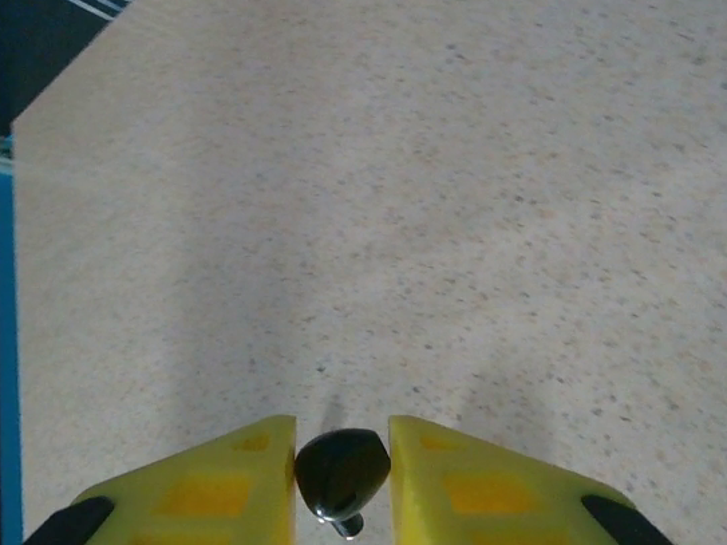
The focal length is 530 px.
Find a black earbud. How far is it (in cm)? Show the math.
Location: (343, 466)
Endpoints: (317, 517), (359, 429)
Span in pixels = √((359 − 317)² + (517 − 429)²) = 98 px
True span ≈ 1.6 cm
Distance from the camera = focal length × true span ÷ span in pixels = 530 × 1.6 ÷ 98 = 8.7 cm
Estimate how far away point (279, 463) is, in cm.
7.2
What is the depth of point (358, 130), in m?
0.355
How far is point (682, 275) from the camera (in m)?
0.235
